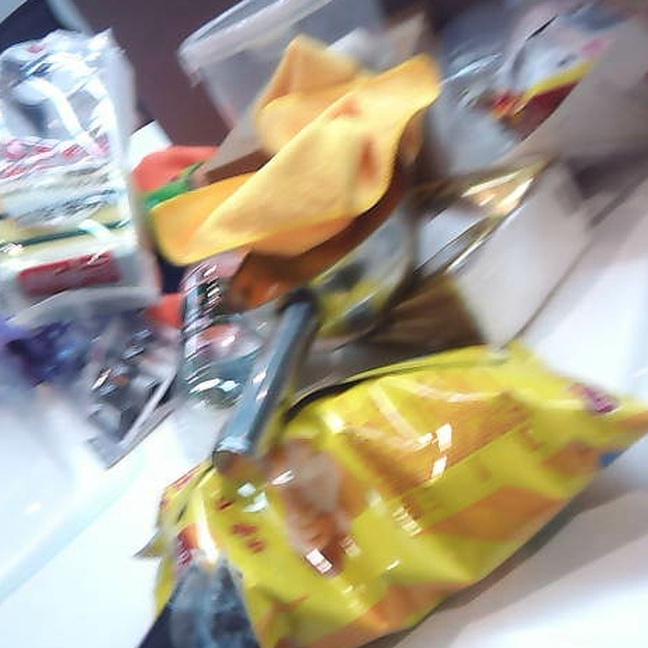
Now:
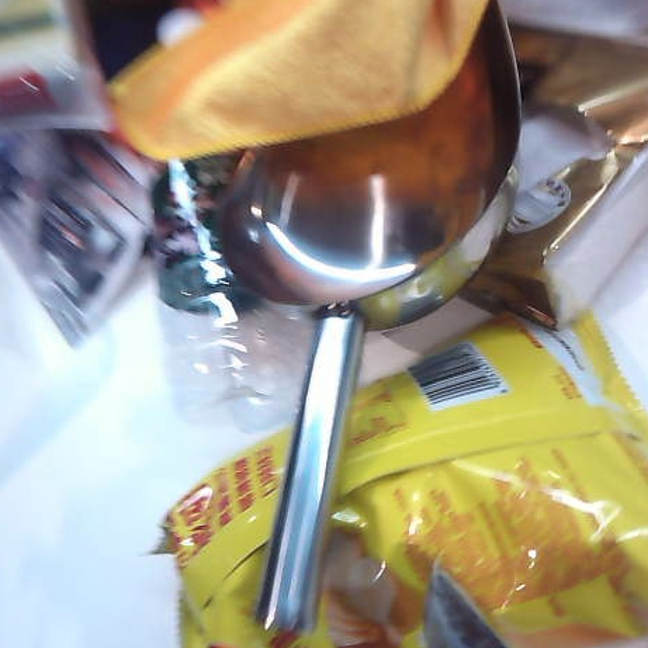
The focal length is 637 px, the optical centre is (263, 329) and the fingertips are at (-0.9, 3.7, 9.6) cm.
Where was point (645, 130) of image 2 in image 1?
[513, 195]
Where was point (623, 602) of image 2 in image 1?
[539, 455]
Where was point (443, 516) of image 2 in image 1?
[376, 414]
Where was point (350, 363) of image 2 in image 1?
[304, 330]
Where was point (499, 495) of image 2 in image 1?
[417, 392]
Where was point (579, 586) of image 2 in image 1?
[494, 442]
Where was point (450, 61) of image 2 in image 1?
[376, 186]
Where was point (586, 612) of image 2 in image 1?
[509, 471]
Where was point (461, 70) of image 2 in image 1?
[387, 194]
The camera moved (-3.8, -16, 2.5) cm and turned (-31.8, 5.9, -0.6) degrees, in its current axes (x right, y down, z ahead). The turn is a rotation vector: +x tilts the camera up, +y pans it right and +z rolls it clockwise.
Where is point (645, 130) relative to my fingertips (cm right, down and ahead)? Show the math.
In image 1: (513, 195)
Lens distortion: small
With the camera's turn undone = (513, 195) rotated by (31.8, -5.9, 0.6) degrees = (513, -257)
Parallax in y = -257 − 130 = -387 px
Pixels from centre = -257 − 329 = -586 px
Depth = (focal length × move down − pixels from centre × move ahead) ÷ parallax = (637 × (-16) − (-586) × 2.5) ÷ (-387) = (-10192 − (-1465)) ÷ (-387) = -8727 ÷ (-387) = 22.6 cm
Right of the camera ≈ 13.4 cm
Down from the camera ≈ -7.0 cm
From the fingertips = (right, down, depth) − fingertips = (13.4, -7.0, 22.6) − (-0.9, 3.7, 9.6) = (14.3, -10.7, 13.0) cm
Is that point where the fingertips would close? no
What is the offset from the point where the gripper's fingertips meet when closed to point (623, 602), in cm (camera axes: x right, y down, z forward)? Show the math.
In image 1: (539, 455)
Lens distortion: small
With the camera's turn undone = (539, 455) rotated by (31.8, -5.9, 0.6) degrees = (474, 94)
Parallax in y = 94 − 602 = -508 px
Pixels from centre = 94 − 329 = -235 px
Depth = (focal length × move down − pixels from centre × move ahead) ÷ parallax = (637 × (-16) − (-235) × 2.5) ÷ (-508) = (-10192 − (-587.5)) ÷ (-508) = -9604.5 ÷ (-508) = 18.9 cm
Right of the camera = (x − centre x) × depth ÷ focal length = (623 − 263) × 18.9 ÷ 637 = 10.7 cm
Down from the camera = (y − centre y) × depth ÷ focal length = (602 − 329) × 18.9 ÷ 637 = 8.1 cm
From the fingertips = (right, down, depth) − fingertips = (10.7, 8.1, 18.9) − (-0.9, 3.7, 9.6) = (11.6, 4.4, 9.3) cm
Is that point where the fingertips would close? no
